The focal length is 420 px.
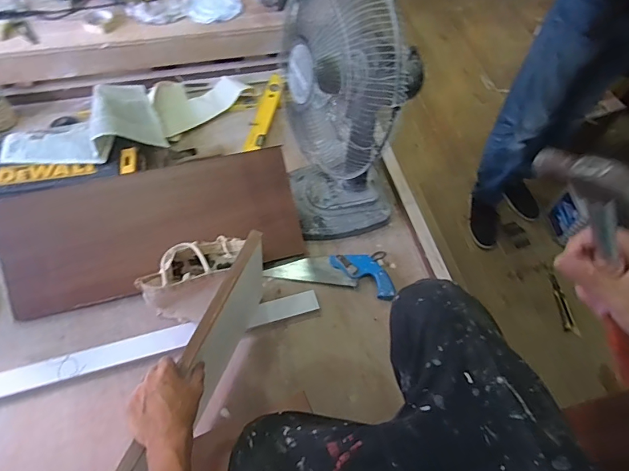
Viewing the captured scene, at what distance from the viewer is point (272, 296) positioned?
1.07m

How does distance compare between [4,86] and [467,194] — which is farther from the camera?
[467,194]

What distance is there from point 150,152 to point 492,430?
111.5 centimetres

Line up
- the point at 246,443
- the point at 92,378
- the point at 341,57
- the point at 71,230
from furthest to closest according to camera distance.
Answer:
1. the point at 71,230
2. the point at 92,378
3. the point at 341,57
4. the point at 246,443

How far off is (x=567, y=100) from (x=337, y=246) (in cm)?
85.0

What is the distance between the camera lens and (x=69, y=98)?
138.3cm

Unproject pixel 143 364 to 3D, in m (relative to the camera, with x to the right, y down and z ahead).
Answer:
(-0.373, 0.283, 0.943)

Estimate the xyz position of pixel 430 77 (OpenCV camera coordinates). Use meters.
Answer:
(0.586, -0.798, 2.087)

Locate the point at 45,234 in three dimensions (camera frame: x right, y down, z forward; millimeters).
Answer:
(-639, -3, 1033)

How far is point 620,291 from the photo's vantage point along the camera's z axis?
0.36 meters

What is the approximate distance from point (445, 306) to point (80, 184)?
0.94 m

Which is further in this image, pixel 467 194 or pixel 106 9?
pixel 467 194

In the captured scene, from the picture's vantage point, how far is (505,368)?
537 mm

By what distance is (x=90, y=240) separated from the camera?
1.05m

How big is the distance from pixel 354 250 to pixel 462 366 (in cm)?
63.0

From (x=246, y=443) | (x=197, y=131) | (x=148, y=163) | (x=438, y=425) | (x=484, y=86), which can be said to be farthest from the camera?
(x=484, y=86)

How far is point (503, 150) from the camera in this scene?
1.36m

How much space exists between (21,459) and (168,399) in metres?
0.50

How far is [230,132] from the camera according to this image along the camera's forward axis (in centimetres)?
133.9

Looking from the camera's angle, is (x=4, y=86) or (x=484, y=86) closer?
(x=4, y=86)

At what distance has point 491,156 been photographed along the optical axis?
140.6 cm

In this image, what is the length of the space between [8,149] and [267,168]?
68.2cm

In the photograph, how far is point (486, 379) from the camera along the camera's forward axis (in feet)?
1.73
